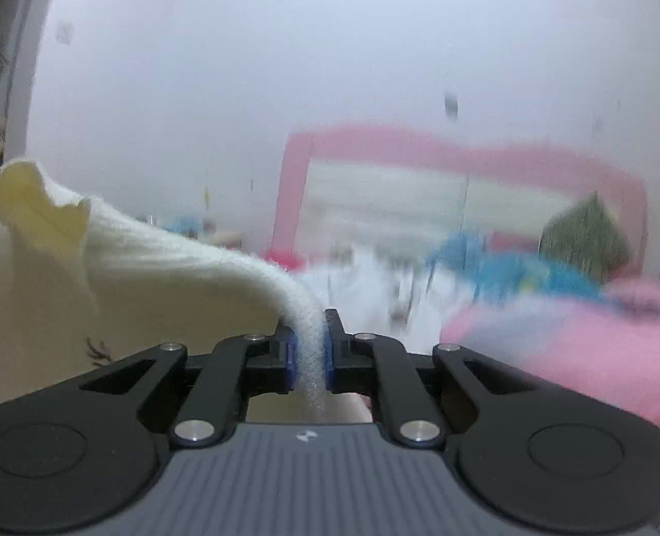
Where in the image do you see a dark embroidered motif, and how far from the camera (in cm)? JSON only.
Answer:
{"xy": [98, 350], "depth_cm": 15.2}

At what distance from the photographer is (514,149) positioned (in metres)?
1.401

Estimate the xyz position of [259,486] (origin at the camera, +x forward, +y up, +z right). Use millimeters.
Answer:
(49, -32, -10)

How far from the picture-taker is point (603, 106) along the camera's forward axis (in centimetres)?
127.0

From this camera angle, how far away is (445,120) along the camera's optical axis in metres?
1.439

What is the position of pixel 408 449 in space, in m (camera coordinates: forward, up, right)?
(0.058, -0.030, 0.013)

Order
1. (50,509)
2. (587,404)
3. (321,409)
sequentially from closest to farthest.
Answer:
(50,509), (587,404), (321,409)

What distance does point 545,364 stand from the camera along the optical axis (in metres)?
0.426

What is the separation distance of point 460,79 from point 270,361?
1.626 m

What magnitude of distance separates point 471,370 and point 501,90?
5.379 ft

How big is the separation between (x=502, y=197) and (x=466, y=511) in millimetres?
1569

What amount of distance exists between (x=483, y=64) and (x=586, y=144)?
0.568m

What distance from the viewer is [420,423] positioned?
64 millimetres

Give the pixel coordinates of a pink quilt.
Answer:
(582, 338)

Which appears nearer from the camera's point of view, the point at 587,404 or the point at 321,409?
the point at 587,404

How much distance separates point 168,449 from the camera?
5.5 centimetres

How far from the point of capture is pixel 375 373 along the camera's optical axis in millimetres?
94

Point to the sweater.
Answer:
[136, 281]

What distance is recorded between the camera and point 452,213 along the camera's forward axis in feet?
4.801

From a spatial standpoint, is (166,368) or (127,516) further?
(166,368)
